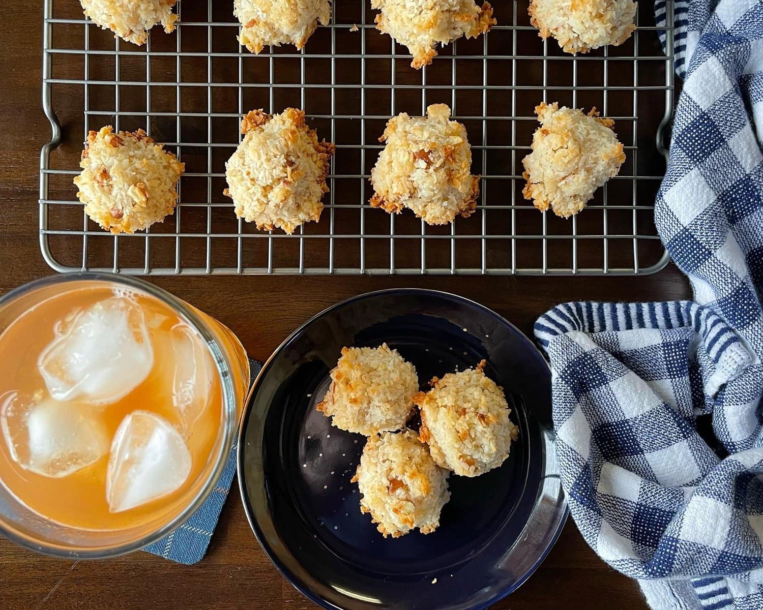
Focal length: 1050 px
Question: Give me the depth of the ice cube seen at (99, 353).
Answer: 38.3 cm

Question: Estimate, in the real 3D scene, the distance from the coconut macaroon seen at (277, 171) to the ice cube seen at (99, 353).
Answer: 9.7 cm

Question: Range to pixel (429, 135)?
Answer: 40.8 cm

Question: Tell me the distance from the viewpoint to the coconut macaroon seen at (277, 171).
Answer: 40.5 cm

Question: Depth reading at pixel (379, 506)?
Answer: 41.8 cm

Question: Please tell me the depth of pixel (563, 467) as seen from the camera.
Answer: 42.4 cm

